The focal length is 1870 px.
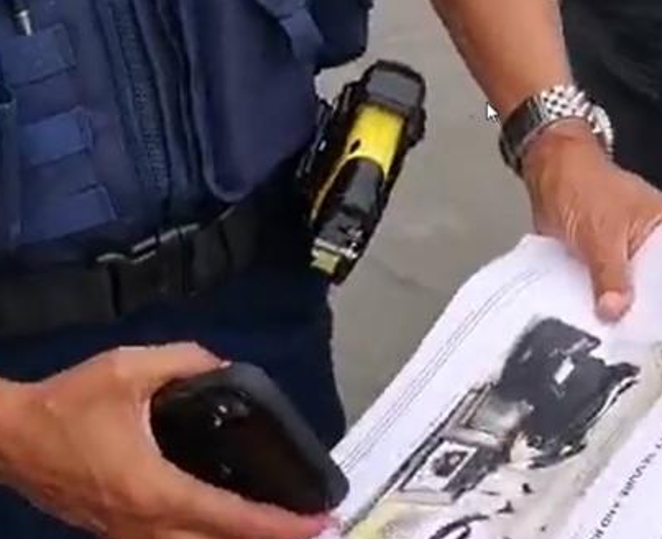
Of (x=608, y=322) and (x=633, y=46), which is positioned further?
(x=633, y=46)

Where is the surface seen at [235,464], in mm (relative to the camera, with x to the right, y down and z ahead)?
(-34, 70, 676)

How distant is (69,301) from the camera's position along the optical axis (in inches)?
30.8

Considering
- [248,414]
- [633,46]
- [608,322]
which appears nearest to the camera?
[248,414]

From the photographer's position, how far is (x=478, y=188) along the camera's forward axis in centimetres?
103

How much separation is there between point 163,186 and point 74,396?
0.43ft

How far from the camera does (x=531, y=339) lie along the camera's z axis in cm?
80

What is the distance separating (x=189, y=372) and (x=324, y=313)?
0.24m

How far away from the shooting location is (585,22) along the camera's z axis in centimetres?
98

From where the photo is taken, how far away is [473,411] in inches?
30.7

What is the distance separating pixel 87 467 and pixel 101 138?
143 mm

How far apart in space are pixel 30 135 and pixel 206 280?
0.11 m

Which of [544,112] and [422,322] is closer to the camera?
[544,112]

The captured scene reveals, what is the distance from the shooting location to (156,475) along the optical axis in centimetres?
66

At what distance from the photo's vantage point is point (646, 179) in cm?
94

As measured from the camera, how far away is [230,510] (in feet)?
2.19

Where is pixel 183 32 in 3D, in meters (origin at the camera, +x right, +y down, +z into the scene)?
(-0.06, -0.09, 0.73)

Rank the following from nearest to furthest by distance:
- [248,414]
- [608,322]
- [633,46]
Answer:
[248,414] → [608,322] → [633,46]

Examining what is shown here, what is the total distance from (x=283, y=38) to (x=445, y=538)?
0.70 ft

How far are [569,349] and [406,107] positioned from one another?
136mm

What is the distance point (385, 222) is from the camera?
3.29 feet

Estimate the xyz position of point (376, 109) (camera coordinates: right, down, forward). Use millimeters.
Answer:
(21, -72, 839)

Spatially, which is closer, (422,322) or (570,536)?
(570,536)
